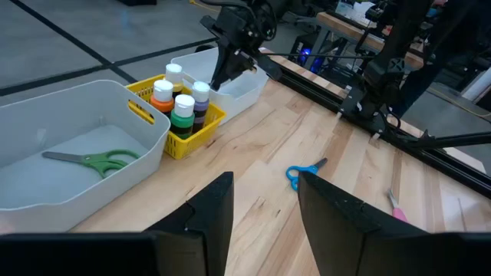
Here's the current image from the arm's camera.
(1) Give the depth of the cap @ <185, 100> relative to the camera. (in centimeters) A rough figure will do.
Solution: 35 centimeters.
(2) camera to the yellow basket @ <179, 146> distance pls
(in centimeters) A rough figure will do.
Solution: 36 centimeters.
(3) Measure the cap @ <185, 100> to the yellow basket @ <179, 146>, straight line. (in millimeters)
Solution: 68 millimeters.
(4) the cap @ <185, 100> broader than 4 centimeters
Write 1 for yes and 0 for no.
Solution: 0
